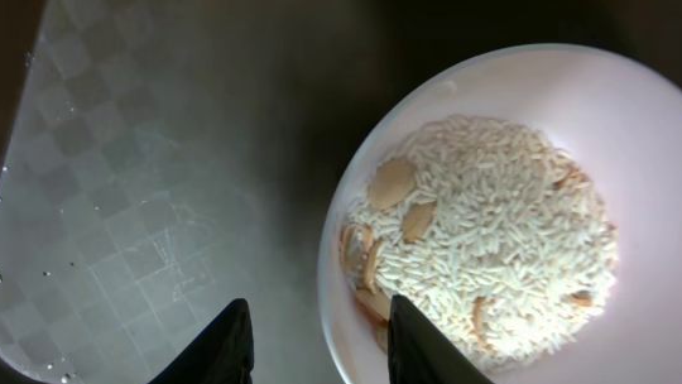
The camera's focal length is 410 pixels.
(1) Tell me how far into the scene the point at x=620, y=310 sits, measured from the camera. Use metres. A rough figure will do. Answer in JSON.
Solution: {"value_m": 0.14}
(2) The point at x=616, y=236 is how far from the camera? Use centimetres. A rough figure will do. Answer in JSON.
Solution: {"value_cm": 15}
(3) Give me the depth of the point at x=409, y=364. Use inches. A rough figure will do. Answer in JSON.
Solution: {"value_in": 3}
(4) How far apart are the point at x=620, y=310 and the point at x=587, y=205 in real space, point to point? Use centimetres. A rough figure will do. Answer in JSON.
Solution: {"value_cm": 4}
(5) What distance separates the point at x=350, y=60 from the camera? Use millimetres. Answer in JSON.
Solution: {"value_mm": 145}
